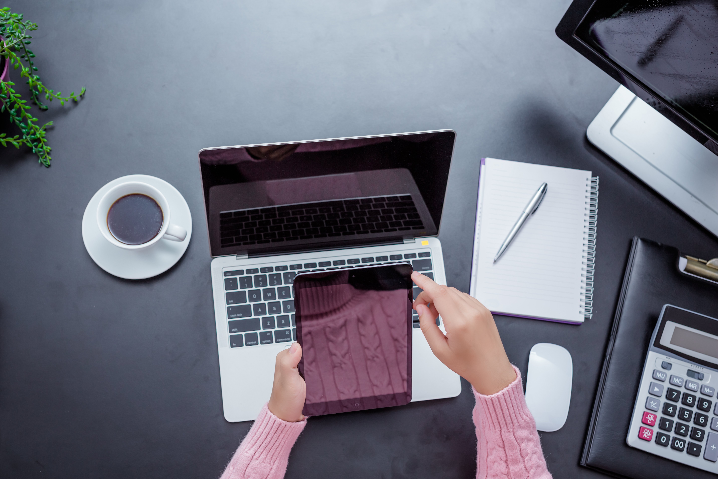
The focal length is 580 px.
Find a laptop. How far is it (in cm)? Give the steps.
Pixel: (317, 235)
Opposite edges: (218, 339), (446, 130)
Span in the image = sqrt((446 - 218)^2 + (339 - 130)^2) = 309 px
Physical span: about 37.6 cm
Depth = focal length * physical span / span in the image = 580 * 37.6 / 309 = 70.6 cm
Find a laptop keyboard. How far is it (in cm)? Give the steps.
Pixel: (276, 298)
Opposite edges: (227, 313), (429, 253)
Span in the image = sqrt((429 - 227)^2 + (313 - 253)^2) = 211 px
Physical span: about 26.6 cm
Depth = focal length * physical span / span in the image = 580 * 26.6 / 211 = 73.1 cm
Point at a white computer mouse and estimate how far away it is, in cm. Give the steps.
Pixel: (549, 385)
Opposite edges: (549, 342), (549, 431)
Span in the image = 431 - 342 = 89 px
Physical span: about 11.2 cm
Depth = focal length * physical span / span in the image = 580 * 11.2 / 89 = 73.0 cm
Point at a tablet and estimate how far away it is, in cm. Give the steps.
Pixel: (354, 337)
Opposite edges: (348, 411), (360, 267)
Span in the image = sqrt((360 - 348)^2 + (411 - 267)^2) = 144 px
Physical span: about 17.4 cm
Depth = focal length * physical span / span in the image = 580 * 17.4 / 144 = 70.1 cm
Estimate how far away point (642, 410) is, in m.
0.710
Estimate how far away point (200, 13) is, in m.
0.796
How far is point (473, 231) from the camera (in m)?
0.769
